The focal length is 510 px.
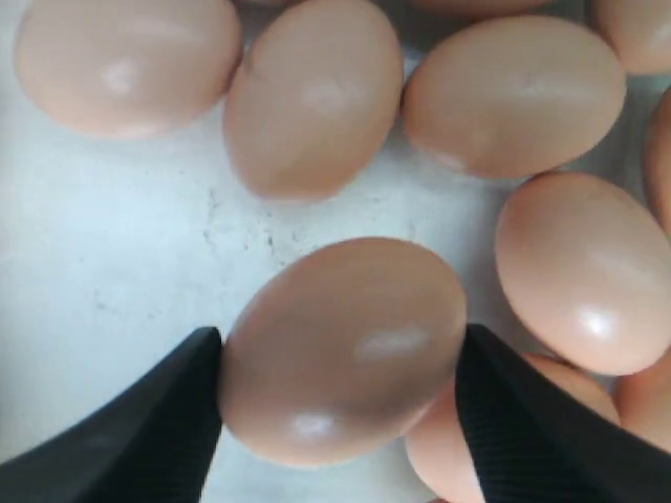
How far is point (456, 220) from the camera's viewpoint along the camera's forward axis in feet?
0.55

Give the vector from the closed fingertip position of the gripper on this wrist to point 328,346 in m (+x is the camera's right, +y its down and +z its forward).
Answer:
(-0.003, -0.010, -0.026)

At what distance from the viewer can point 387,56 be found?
0.13 metres

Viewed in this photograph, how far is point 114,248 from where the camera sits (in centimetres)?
16.7

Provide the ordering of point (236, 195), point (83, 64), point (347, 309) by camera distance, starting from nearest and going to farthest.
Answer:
point (347, 309) → point (83, 64) → point (236, 195)

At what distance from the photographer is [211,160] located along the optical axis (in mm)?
164

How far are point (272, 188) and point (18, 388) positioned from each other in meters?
0.12

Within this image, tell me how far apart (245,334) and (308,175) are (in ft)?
0.15

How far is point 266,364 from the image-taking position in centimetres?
9.6

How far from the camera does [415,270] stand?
4.03 inches

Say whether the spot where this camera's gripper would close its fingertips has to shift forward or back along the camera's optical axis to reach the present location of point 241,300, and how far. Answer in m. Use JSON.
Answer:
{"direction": "forward", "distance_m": 0.049}

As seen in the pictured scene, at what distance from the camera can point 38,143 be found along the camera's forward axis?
16.4cm

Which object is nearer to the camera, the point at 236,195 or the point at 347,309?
the point at 347,309

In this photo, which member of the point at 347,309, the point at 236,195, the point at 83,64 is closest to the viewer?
the point at 347,309

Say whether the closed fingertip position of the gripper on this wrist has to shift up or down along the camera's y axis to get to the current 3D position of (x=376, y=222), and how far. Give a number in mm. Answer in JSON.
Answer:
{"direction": "up", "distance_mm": 34}

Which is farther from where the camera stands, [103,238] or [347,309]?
[103,238]

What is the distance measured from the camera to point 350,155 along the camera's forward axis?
128 millimetres

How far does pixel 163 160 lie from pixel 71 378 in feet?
0.26

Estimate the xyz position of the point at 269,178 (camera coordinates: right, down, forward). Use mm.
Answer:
(-16, -13, 131)

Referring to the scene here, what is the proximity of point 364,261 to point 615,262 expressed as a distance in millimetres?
66

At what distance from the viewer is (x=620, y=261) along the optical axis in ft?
0.41

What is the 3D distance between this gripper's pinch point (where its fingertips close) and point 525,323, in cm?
5.5

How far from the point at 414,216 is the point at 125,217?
0.09 meters

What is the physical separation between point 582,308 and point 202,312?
112mm

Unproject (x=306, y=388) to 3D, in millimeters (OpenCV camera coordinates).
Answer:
(-5, 29, 93)

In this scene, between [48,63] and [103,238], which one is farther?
[103,238]

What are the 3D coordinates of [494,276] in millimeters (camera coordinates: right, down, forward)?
(53, 16, 172)
